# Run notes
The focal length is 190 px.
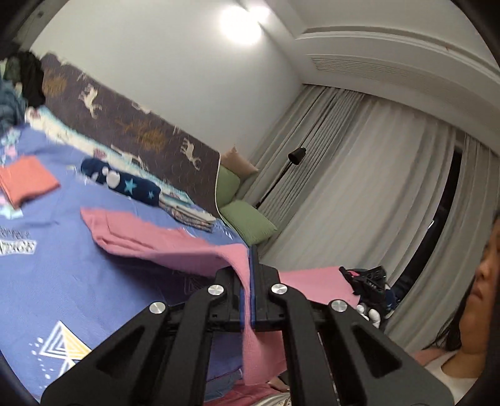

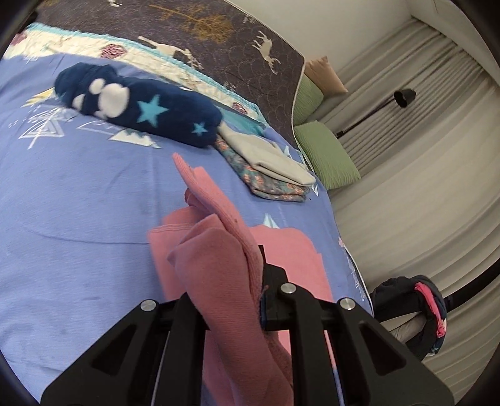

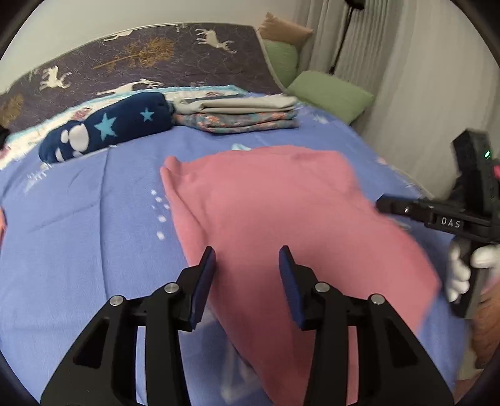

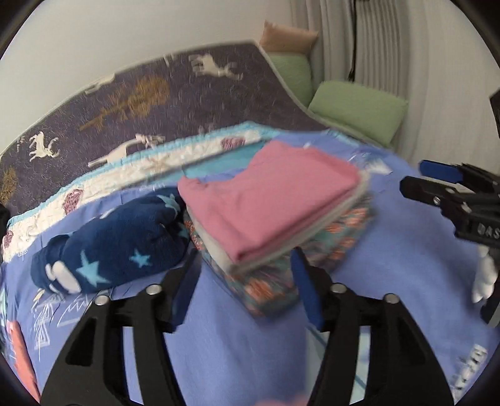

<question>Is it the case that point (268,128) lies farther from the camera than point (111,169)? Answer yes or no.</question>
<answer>yes</answer>
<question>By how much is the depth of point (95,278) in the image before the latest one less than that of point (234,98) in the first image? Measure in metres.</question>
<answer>1.64 metres</answer>
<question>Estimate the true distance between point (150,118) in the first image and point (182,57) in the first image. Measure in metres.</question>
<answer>0.64 metres</answer>
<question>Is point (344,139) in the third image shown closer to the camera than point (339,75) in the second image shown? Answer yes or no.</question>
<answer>yes</answer>
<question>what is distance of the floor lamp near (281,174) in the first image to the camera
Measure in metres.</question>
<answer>1.90 metres</answer>
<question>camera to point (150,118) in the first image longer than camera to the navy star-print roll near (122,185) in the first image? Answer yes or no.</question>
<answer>yes</answer>
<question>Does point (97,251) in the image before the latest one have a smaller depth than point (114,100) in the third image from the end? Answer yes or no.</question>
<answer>yes</answer>
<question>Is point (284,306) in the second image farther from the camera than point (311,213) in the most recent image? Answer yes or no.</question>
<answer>no</answer>
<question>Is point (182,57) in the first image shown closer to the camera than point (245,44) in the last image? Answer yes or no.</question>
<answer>no</answer>
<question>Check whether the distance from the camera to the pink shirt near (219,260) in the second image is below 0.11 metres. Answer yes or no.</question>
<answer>yes</answer>
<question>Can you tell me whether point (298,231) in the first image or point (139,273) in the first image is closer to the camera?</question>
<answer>point (139,273) in the first image</answer>
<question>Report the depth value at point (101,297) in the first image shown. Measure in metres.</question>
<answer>0.21 metres</answer>
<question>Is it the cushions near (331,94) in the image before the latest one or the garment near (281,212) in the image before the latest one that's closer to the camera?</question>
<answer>the garment</answer>
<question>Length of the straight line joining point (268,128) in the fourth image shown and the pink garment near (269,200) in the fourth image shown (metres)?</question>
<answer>0.58 metres</answer>
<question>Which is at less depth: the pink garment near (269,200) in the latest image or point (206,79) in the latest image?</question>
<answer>the pink garment near (269,200) in the latest image</answer>
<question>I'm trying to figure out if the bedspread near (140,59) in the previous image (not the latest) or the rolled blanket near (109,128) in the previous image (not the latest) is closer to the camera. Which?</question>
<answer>the rolled blanket</answer>
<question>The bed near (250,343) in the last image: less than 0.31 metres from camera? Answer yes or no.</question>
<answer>yes</answer>
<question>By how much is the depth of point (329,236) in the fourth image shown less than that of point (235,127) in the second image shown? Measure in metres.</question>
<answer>0.41 metres</answer>
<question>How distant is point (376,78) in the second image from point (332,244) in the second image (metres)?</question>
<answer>1.46 metres</answer>
